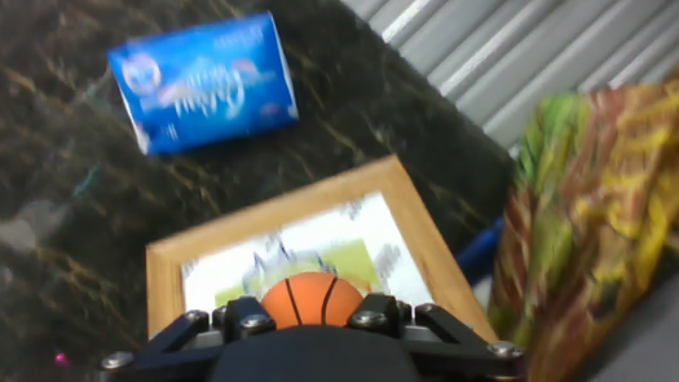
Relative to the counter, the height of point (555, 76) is 0 mm.
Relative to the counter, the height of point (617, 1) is 0 mm.
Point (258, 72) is 51 mm above the counter.
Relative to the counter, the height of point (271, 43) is 46 mm.
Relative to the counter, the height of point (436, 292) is 141 mm.
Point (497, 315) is 39 mm above the counter.
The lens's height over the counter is 543 mm.
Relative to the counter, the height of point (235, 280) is 61 mm.
